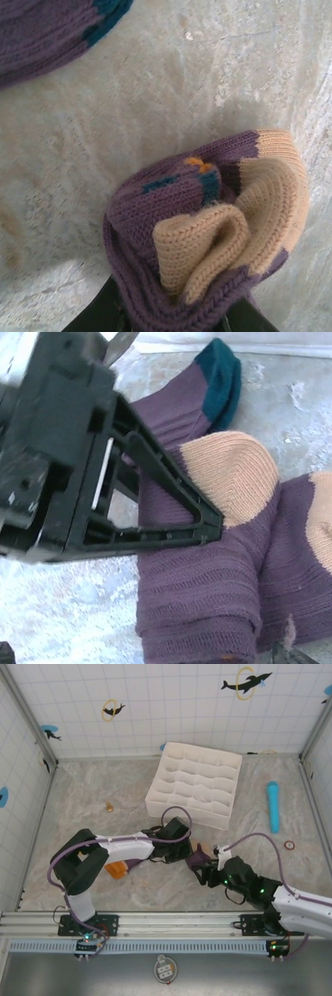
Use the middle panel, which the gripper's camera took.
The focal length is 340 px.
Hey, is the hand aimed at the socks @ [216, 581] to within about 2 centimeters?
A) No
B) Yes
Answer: A
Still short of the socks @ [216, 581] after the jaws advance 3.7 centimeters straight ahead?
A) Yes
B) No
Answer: A
